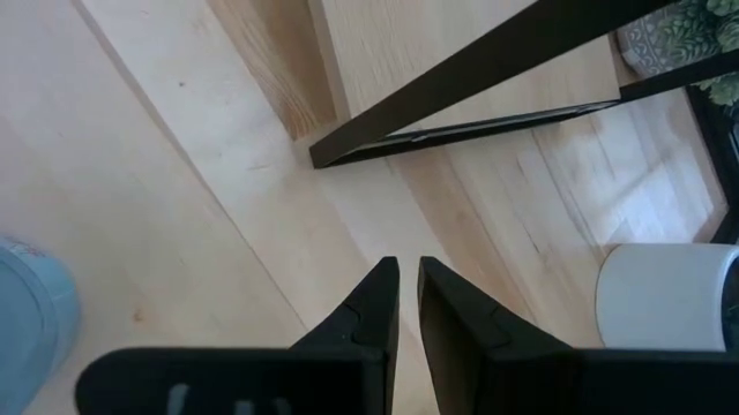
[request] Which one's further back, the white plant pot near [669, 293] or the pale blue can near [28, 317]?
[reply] white plant pot
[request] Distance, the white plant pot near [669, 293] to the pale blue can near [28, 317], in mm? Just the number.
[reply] 325
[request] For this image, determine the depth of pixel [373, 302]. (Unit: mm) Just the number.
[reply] 75
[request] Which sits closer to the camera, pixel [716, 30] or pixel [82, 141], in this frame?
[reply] pixel [82, 141]
